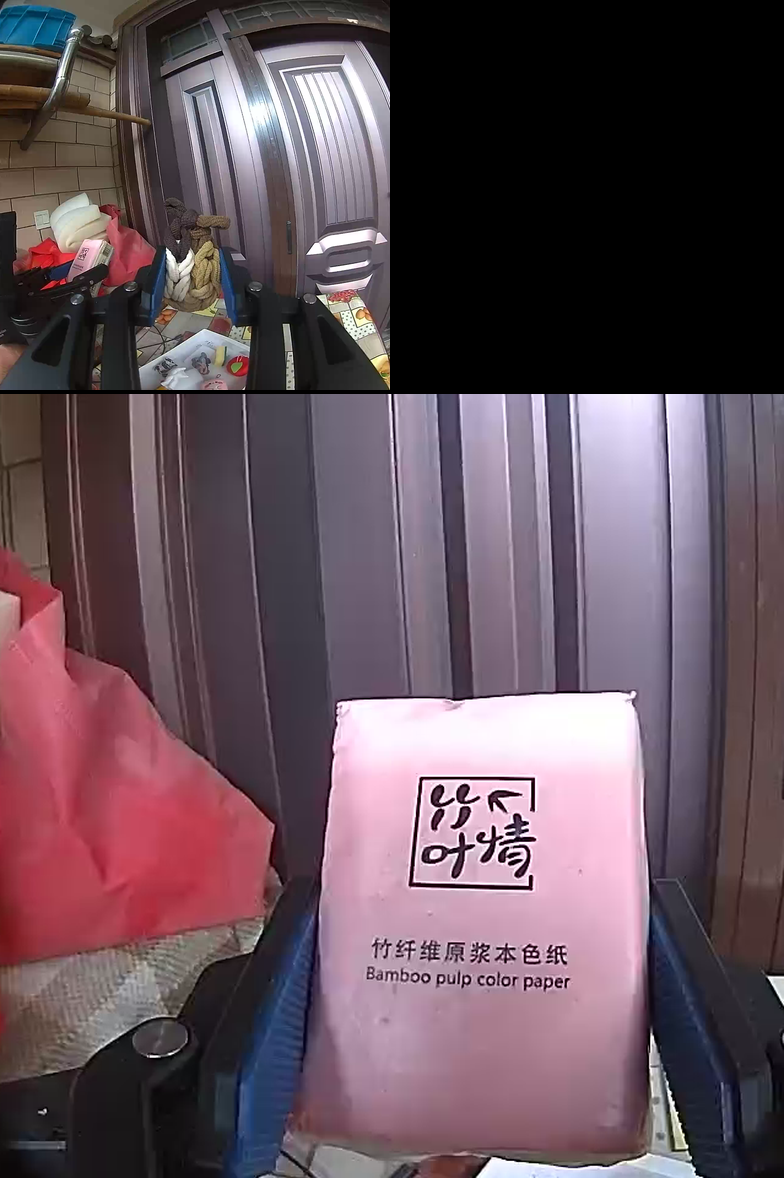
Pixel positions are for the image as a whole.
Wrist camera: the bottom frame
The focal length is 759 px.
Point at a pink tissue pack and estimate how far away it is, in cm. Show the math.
Pixel: (485, 897)
Opposite edges: (320, 920), (647, 929)
Size in pixels = sqrt((647 - 320)^2 + (929 - 920)^2) = 327 px
Real size ≈ 4.6 cm
Depth = focal length * real size / size in pixels = 759 * 4.6 / 327 = 10.7 cm
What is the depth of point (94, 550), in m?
0.768
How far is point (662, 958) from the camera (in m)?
0.096
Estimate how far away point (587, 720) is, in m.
0.115
